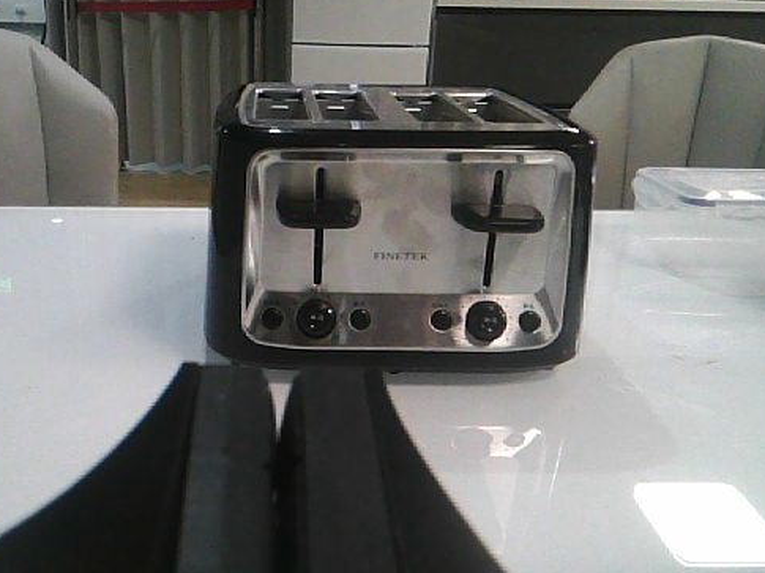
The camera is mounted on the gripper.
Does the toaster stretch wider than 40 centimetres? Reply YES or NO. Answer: NO
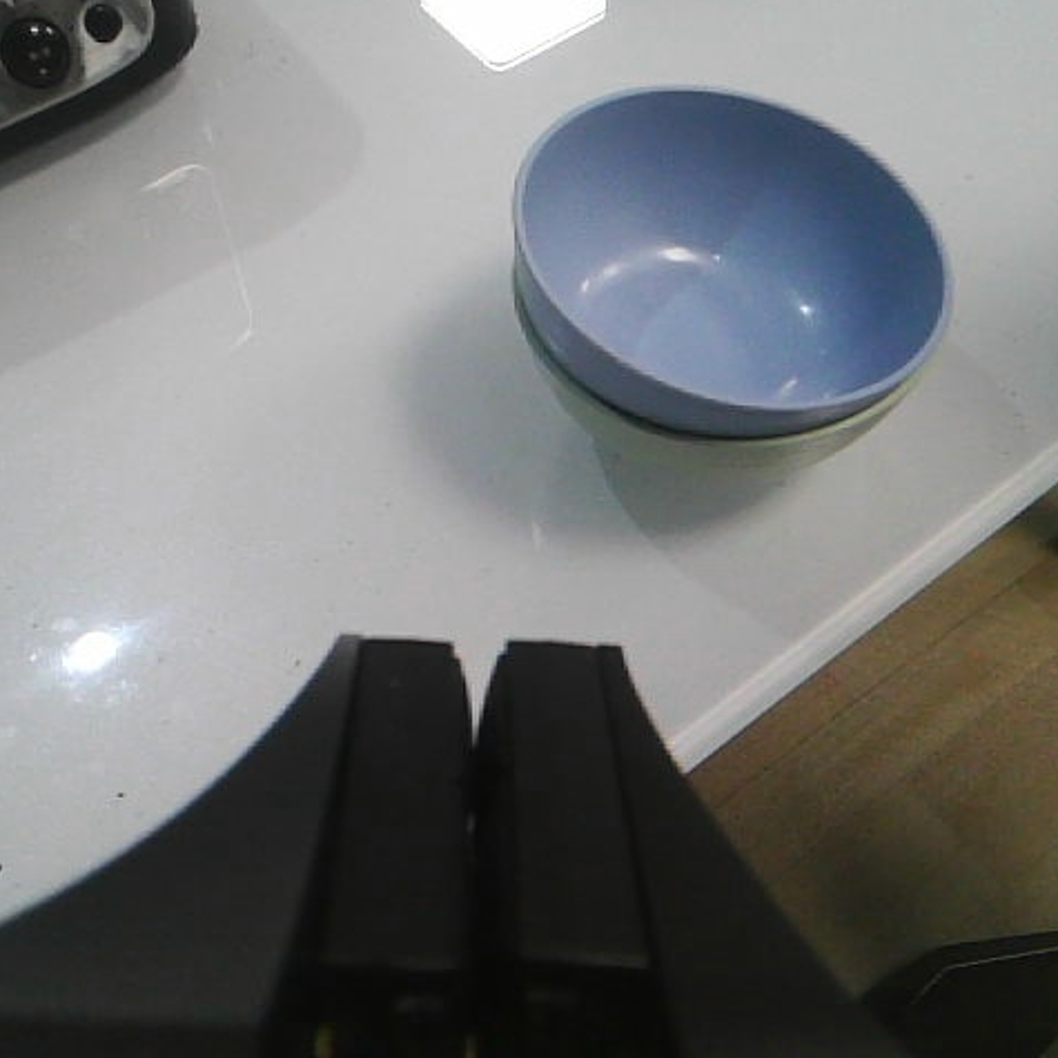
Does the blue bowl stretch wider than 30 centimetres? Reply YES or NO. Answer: NO
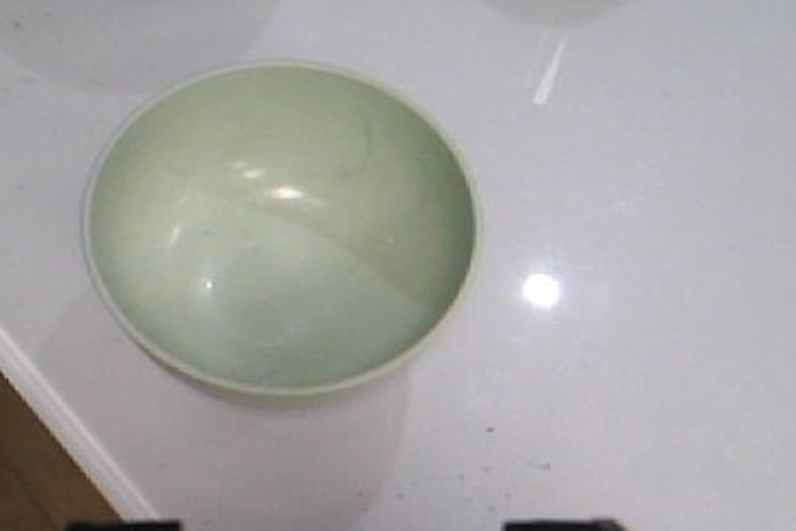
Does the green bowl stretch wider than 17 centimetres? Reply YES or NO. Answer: NO
